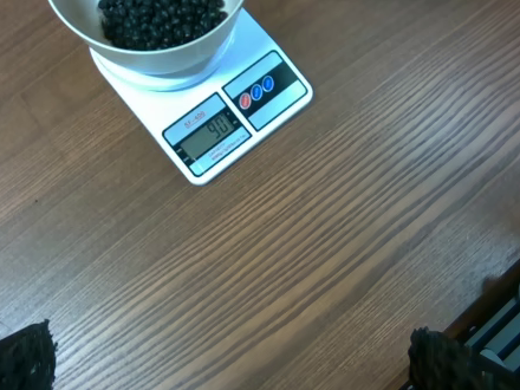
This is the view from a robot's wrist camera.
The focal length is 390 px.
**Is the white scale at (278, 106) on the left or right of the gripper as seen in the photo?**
right

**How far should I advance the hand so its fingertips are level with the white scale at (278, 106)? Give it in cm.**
30.8

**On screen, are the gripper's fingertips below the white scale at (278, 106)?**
yes

